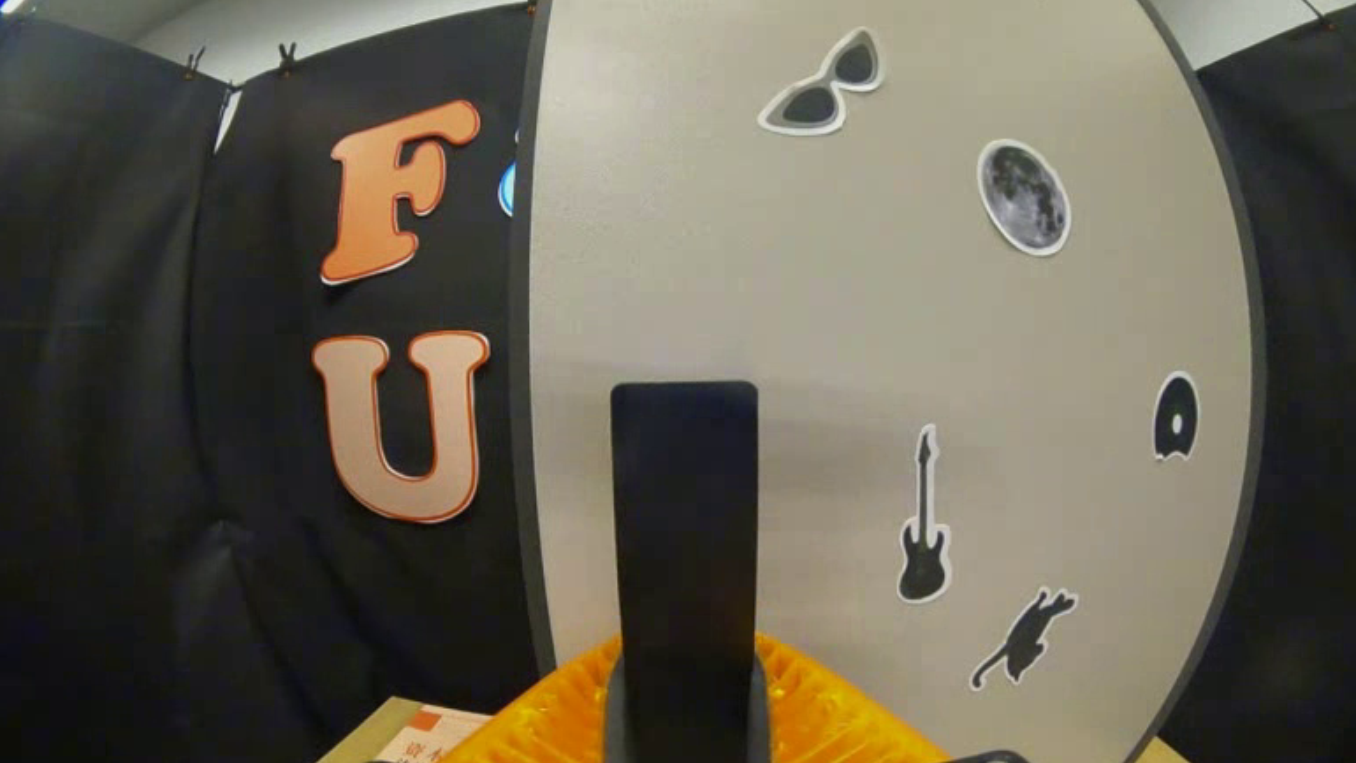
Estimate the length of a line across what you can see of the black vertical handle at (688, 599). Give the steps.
Real size ≈ 3.1 cm
Edges: (619, 599), (755, 599)
Apparent size = 755 - 619 = 136 px
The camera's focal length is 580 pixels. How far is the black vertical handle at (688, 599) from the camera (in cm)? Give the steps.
Depth = focal length × real size / apparent size = 580 × 3.1 / 136 = 13.2 cm
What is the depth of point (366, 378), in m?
0.738
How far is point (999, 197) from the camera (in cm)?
15.6
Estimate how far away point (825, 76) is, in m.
0.150
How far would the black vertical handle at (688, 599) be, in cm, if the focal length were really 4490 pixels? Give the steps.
Depth = focal length × real size / apparent size = 4490 × 3.1 / 136 = 102.3 cm
